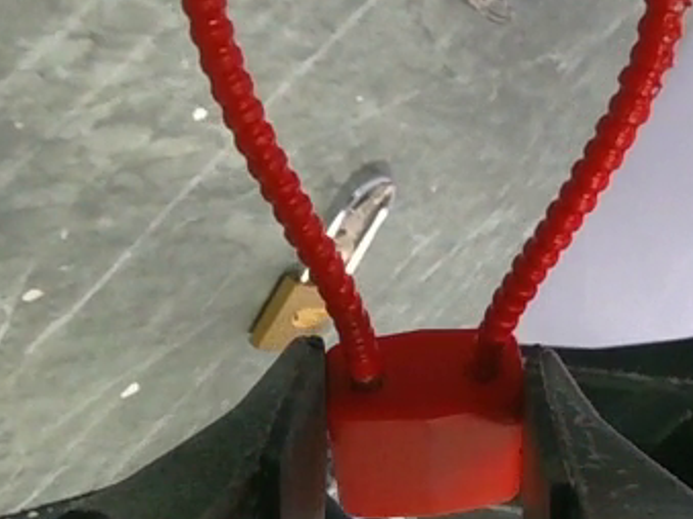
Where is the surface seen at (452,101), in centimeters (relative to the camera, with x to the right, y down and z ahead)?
(6.2, -9.0, 50.0)

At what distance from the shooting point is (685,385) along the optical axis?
20.0cm

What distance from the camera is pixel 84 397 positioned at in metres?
0.434

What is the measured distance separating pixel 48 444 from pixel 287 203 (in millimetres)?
353

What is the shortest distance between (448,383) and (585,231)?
2.347ft

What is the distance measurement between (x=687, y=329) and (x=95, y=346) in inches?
21.66

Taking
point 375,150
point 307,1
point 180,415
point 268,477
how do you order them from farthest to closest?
1. point 180,415
2. point 375,150
3. point 307,1
4. point 268,477

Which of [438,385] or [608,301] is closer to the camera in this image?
[438,385]

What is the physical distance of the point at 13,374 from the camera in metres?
0.384

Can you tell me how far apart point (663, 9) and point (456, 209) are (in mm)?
498

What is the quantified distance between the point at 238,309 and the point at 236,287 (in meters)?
0.020

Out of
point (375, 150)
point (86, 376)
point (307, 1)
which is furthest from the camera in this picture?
point (375, 150)

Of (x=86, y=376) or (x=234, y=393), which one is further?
(x=234, y=393)

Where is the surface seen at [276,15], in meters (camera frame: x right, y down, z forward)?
(-0.026, -0.096, 0.355)

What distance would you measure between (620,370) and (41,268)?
0.780ft

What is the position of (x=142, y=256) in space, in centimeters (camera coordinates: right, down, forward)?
(-8.6, -0.1, 39.4)

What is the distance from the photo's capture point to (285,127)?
1.334 feet

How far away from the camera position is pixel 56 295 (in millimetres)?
372

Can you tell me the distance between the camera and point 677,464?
0.713 ft

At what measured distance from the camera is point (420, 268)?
620mm

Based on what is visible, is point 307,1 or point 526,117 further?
point 526,117

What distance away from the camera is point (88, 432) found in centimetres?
45.4

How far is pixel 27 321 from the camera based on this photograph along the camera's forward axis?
0.370m
